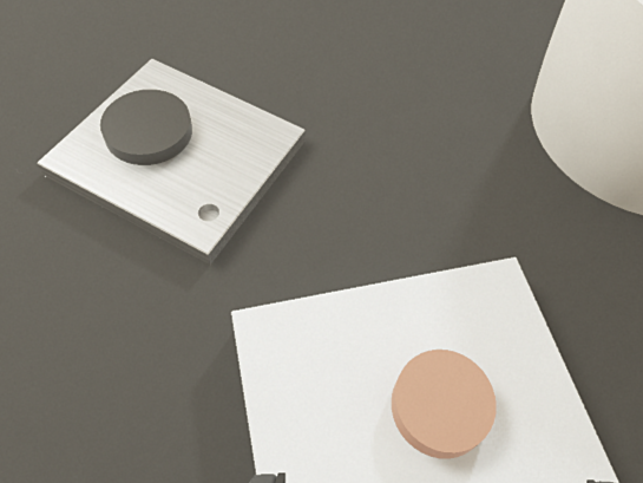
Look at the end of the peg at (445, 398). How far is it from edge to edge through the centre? 3.2 centimeters
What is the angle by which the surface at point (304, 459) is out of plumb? 90°
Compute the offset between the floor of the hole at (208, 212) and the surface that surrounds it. 0.5 centimeters
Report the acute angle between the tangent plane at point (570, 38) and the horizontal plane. 88°
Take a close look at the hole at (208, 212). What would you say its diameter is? 0.9 centimeters
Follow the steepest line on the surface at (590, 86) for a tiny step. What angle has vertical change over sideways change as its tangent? 87°
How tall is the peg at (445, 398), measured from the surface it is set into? 0.9 centimeters
